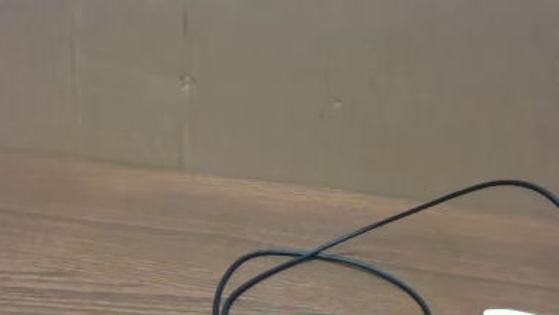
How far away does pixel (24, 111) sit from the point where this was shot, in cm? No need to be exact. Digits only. 65
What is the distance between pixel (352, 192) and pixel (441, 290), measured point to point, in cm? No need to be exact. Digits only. 21
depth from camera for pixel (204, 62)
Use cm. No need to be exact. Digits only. 60
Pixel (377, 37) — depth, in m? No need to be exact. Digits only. 0.57
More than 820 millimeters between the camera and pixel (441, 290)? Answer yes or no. No.
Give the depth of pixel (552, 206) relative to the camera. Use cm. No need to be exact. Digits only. 61
